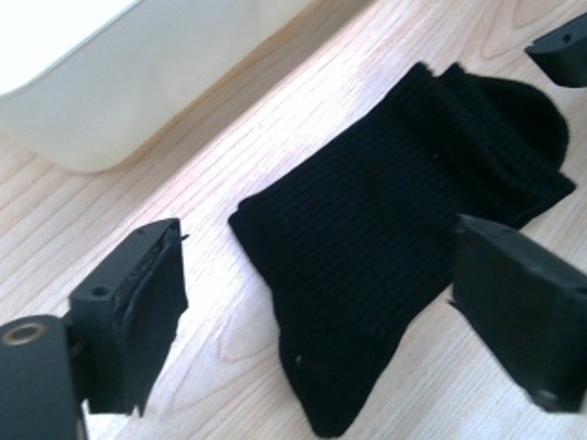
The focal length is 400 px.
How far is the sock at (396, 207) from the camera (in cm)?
17.1
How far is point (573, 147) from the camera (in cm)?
19.2
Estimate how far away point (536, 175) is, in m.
0.170
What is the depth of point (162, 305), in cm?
8.7
